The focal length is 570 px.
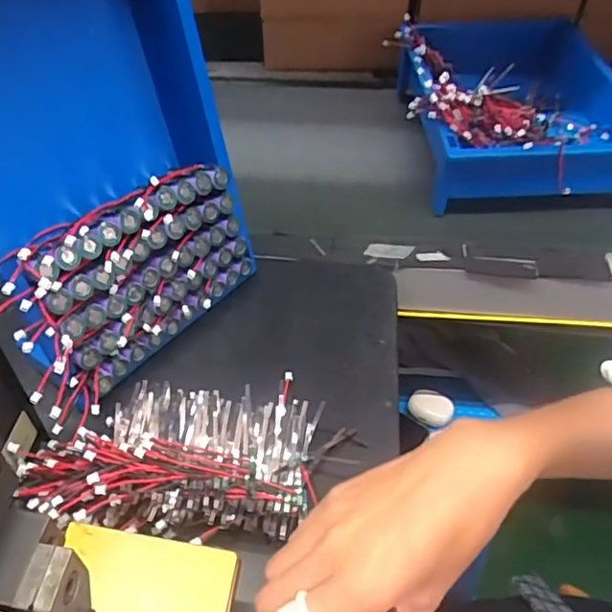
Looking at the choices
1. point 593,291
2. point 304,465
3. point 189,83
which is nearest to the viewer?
point 304,465

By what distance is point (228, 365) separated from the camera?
0.48m

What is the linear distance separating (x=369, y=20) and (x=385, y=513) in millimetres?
750

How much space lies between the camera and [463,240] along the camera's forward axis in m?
0.61

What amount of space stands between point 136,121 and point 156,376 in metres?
0.21

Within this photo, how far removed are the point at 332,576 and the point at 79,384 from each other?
9.72 inches

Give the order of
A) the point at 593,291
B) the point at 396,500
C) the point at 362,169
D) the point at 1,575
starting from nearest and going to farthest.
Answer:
1. the point at 1,575
2. the point at 396,500
3. the point at 593,291
4. the point at 362,169

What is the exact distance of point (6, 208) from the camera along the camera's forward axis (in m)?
0.39

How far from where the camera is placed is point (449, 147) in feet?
1.93

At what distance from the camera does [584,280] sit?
22.36 inches

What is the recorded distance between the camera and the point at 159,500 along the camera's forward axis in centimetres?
34.8

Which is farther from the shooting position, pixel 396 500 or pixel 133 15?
pixel 133 15

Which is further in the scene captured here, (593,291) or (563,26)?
(563,26)

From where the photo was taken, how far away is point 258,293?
54.4 cm

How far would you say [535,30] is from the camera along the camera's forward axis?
77.0 centimetres

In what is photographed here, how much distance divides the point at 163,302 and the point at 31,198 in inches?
5.04

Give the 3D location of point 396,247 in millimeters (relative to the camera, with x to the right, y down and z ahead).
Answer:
(91, -58, 594)

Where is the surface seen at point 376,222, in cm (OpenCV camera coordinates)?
(7.5, -9.0, 63.3)

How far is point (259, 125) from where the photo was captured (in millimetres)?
793

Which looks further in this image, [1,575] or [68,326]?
[68,326]

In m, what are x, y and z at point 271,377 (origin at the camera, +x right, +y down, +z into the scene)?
(-0.029, 0.059, 0.468)

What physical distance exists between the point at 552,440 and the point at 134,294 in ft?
0.99

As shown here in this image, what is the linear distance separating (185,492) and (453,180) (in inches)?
16.22
